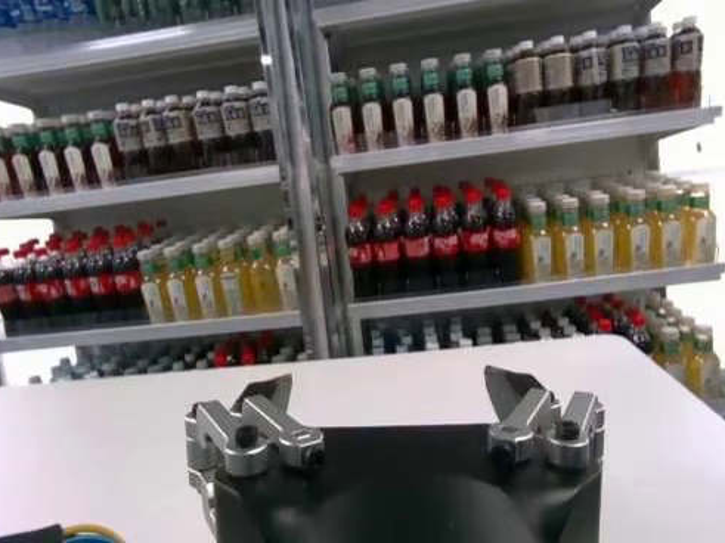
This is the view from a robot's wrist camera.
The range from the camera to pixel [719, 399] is 112.0 centimeters.
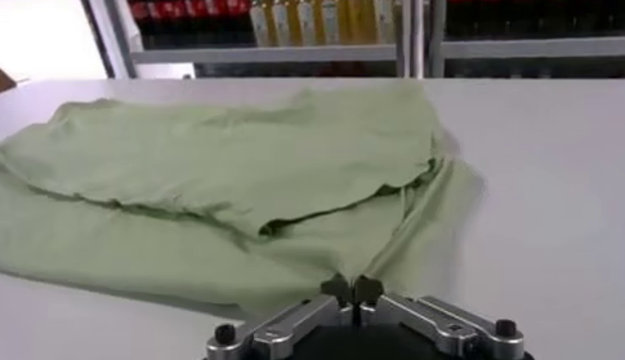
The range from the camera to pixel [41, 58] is 255.0 centimeters.
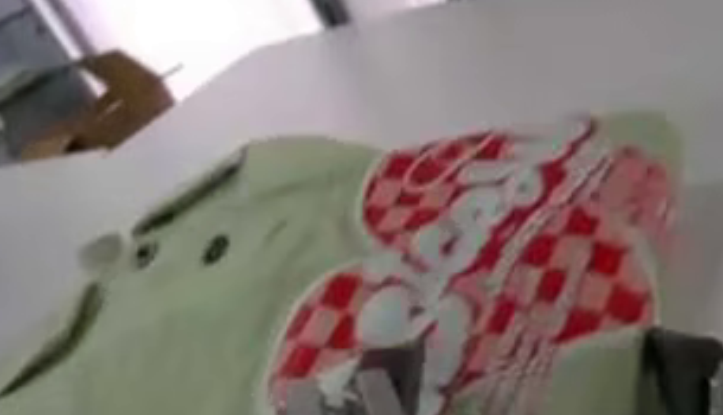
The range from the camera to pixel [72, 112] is 316.3 centimeters.
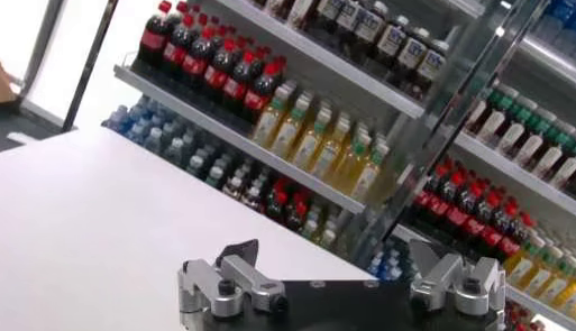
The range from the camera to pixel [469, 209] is 116.7 centimeters.
